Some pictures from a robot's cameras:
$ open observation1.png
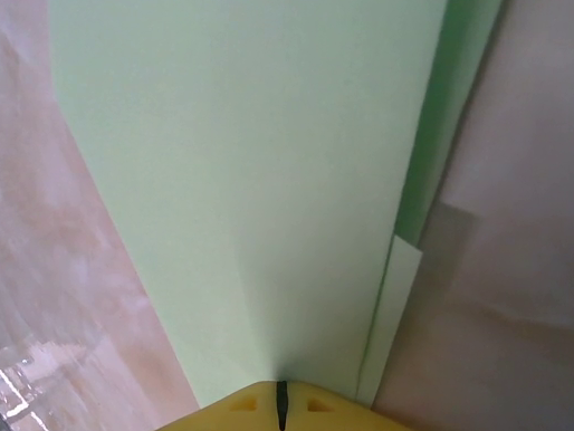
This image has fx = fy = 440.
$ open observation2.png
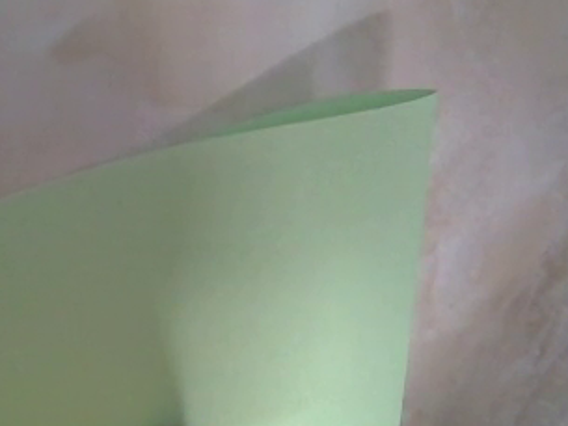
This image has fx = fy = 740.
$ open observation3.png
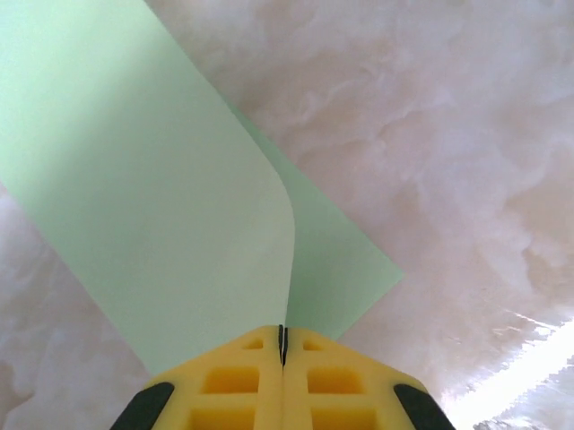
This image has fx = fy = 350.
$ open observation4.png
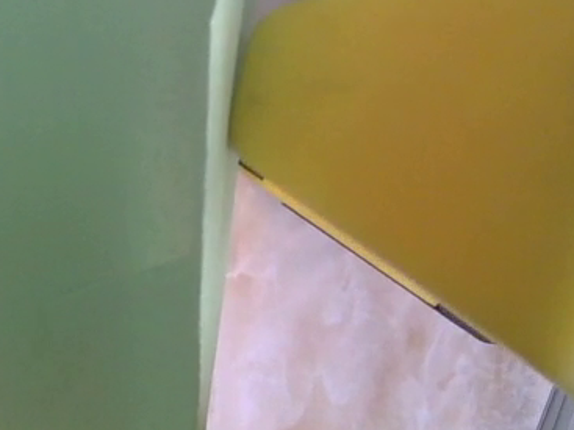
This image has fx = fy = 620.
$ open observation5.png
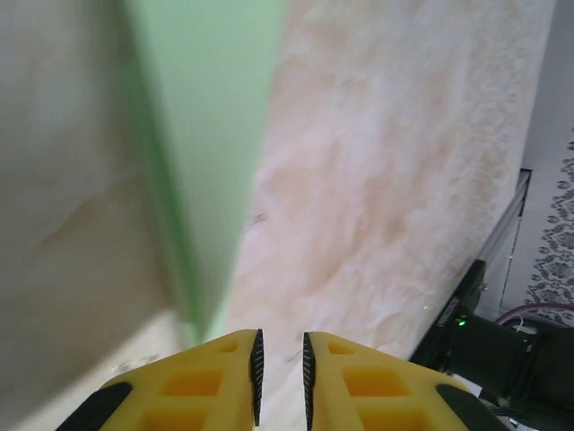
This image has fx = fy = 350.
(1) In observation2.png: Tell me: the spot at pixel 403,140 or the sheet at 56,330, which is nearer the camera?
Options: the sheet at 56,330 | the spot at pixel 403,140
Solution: the sheet at 56,330
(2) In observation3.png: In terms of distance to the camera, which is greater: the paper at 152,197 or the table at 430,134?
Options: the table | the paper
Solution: the paper
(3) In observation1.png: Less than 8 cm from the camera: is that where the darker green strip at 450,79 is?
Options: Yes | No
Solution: Yes
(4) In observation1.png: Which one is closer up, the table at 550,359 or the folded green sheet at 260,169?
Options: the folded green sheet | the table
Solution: the table
